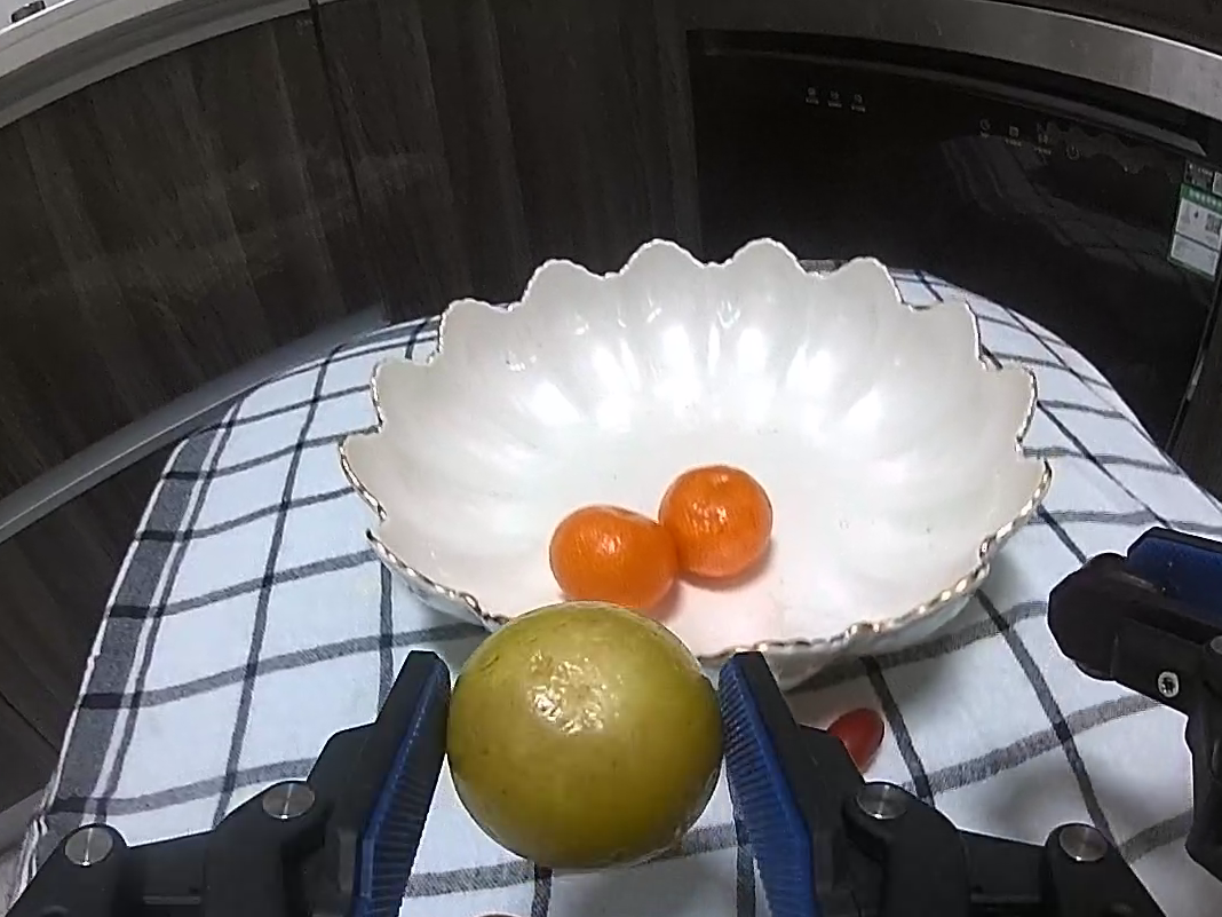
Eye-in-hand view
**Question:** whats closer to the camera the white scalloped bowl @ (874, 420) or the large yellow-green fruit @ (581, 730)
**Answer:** the large yellow-green fruit

